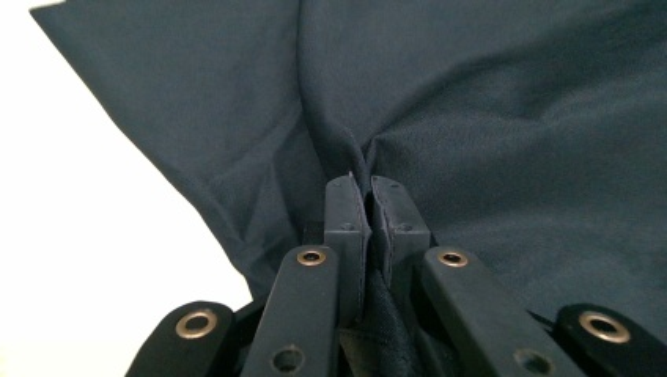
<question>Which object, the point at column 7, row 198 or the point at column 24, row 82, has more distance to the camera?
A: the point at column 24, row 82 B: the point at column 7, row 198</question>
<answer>A</answer>
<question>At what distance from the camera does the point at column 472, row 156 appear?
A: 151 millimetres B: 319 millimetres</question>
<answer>A</answer>
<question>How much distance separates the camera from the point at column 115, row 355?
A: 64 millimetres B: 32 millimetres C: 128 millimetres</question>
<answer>C</answer>
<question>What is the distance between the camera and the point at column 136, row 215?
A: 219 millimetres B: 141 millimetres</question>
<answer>B</answer>
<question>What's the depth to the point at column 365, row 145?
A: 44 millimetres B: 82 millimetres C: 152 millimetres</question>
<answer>C</answer>
